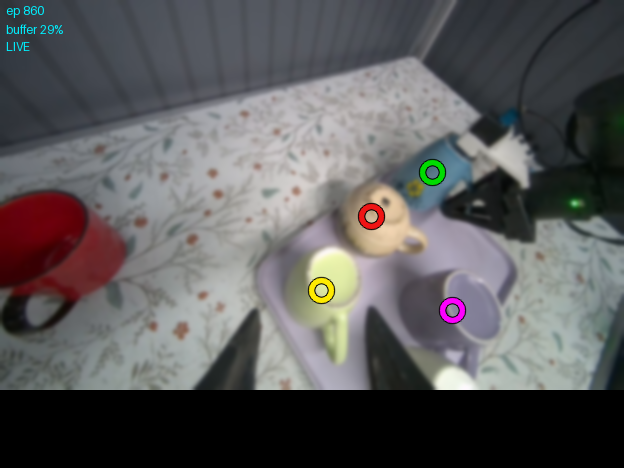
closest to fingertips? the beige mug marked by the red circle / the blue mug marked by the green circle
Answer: beige mug
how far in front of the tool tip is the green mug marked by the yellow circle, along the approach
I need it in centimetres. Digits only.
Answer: 8.7
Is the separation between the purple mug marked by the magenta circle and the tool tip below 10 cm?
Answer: No
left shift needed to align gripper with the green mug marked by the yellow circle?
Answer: No
